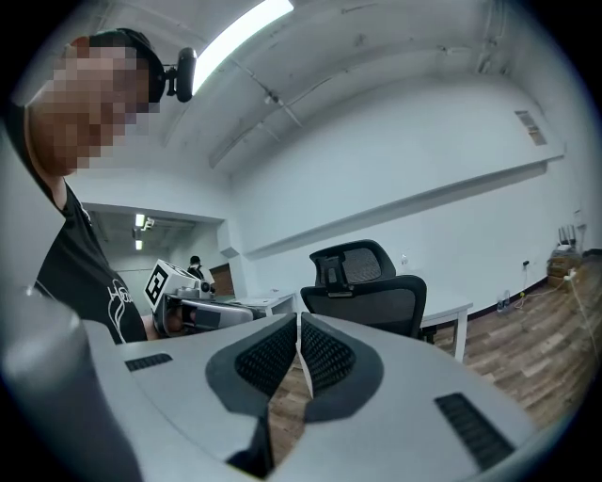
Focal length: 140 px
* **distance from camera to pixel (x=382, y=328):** 43 centimetres
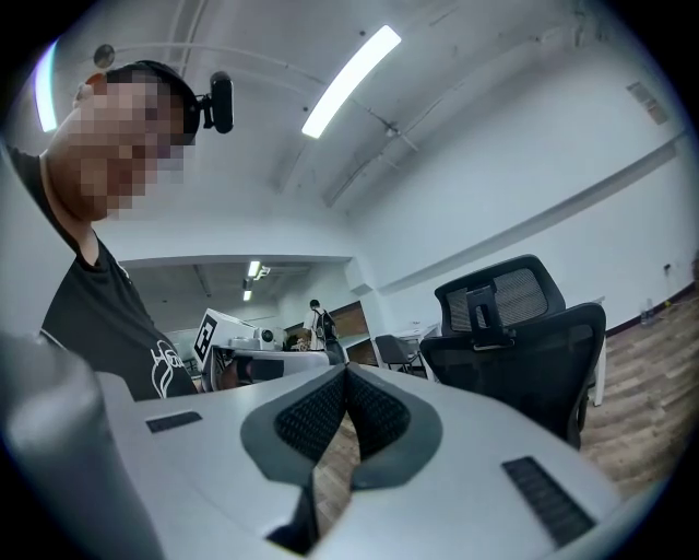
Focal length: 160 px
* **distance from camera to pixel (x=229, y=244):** 172 centimetres
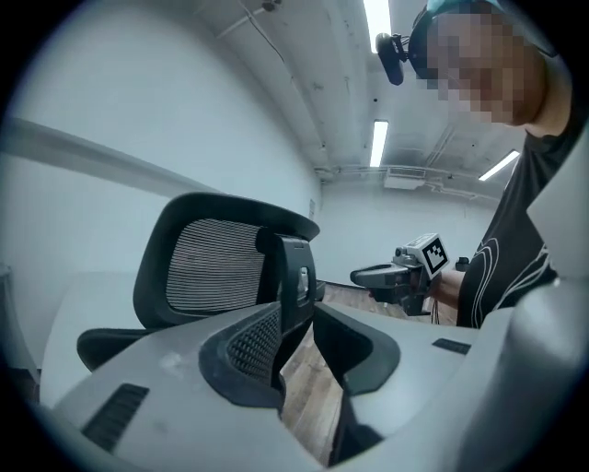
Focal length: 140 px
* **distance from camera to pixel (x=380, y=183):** 339 centimetres
